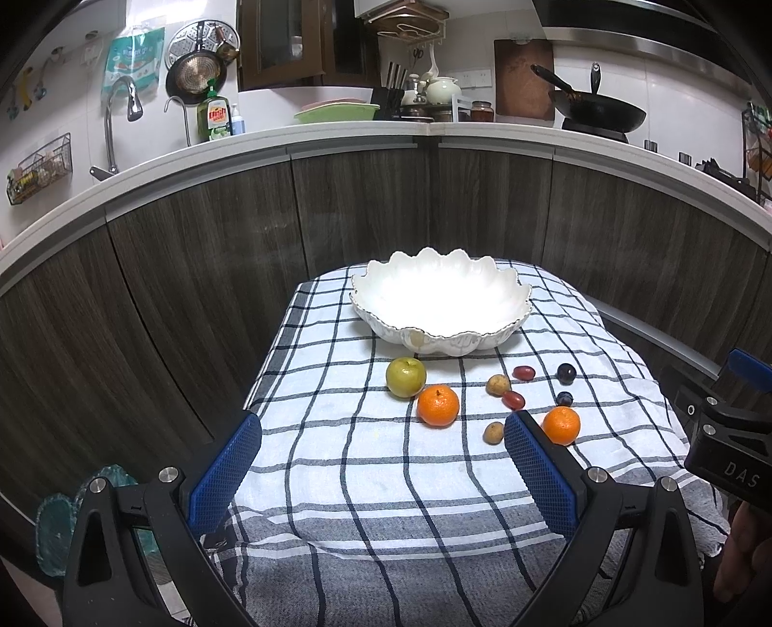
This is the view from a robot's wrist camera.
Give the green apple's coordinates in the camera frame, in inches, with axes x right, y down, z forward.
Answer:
(1.0, 2.0, 13.0)
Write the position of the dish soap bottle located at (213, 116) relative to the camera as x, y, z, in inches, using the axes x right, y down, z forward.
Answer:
(-21.4, -26.9, 25.7)
